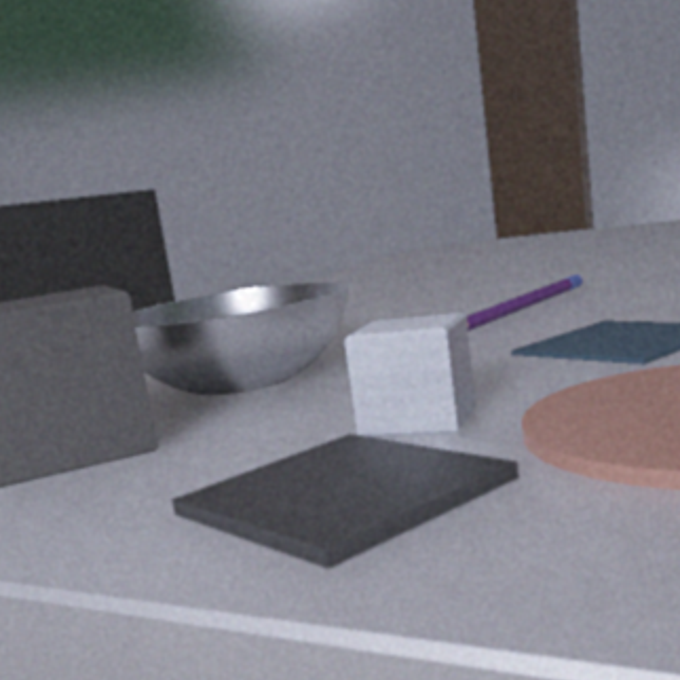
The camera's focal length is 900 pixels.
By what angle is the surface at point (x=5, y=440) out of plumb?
0 degrees
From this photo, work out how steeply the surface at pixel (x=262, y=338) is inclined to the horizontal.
66 degrees
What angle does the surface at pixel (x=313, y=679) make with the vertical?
0 degrees
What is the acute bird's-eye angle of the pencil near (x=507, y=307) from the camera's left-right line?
52 degrees
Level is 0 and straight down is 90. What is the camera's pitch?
9 degrees
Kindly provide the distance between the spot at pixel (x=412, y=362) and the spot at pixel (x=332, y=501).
2.5 inches
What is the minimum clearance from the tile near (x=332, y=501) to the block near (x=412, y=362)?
0.4 inches
